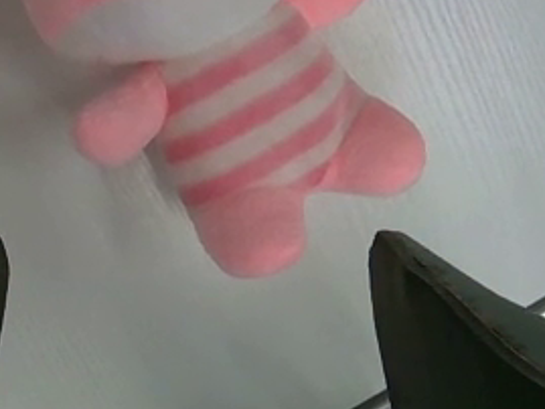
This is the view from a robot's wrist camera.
straight-line distance the pink toy at (191, 11) to the surface at (82, 13) ... 3.7 cm.
estimated 3D distance, the surface at (521, 158) to the surface at (122, 41) ... 21.8 cm.
the surface at (179, 278) rearward offset from the pink toy at (191, 11) ... 10.1 cm.
the surface at (179, 278) to the surface at (23, 262) dist ... 7.1 cm.
depth of the surface at (23, 262) ... 34.3 cm.
shallower of the surface at (473, 381) and the surface at (82, 13) ... The surface at (473, 381).
farther of the surface at (122, 41) and the surface at (436, 69) ... The surface at (436, 69).
sensor-to-surface at (521, 158) distance ... 39.7 cm.
